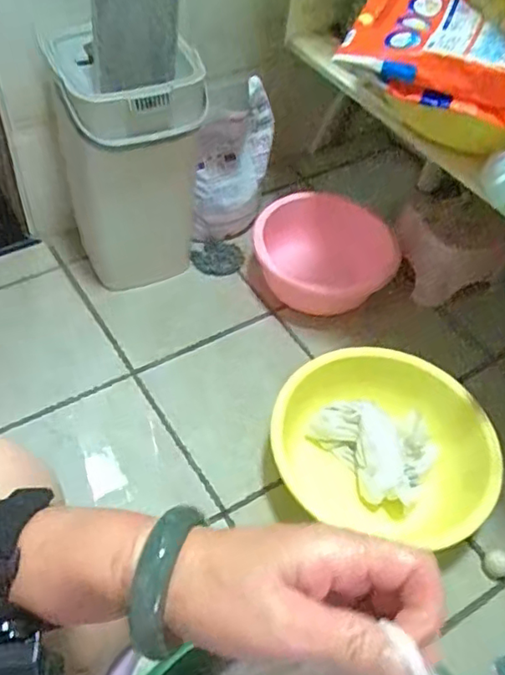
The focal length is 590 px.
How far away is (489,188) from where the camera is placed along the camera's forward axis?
0.76 m

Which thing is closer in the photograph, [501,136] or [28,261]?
[501,136]

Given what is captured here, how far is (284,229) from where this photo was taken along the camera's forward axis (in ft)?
3.91

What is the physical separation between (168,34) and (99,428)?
1.989ft

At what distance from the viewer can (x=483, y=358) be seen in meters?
1.14

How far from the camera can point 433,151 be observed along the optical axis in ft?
3.09

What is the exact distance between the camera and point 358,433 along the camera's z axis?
0.92 metres

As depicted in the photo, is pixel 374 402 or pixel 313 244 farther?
pixel 313 244

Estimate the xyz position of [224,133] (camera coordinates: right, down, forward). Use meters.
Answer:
(-0.052, -0.356, 1.082)

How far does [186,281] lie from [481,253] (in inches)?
22.00

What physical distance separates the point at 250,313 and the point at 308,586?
2.972 ft

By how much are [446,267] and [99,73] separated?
27.66 inches

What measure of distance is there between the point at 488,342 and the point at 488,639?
1.774ft

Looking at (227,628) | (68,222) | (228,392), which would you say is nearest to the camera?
(227,628)

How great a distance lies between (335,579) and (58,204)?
1.06m

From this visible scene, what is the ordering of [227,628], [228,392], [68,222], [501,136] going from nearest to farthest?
1. [227,628]
2. [501,136]
3. [228,392]
4. [68,222]

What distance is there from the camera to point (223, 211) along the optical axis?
3.852 feet

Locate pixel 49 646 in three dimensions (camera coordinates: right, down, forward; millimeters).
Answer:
(-217, 329, 587)

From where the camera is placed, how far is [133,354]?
1.06 meters

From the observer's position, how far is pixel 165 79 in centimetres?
88.8

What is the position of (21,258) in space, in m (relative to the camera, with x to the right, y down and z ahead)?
(-0.460, -0.156, 1.164)

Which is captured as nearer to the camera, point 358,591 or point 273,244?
point 358,591

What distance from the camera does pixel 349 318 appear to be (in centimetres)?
116.2
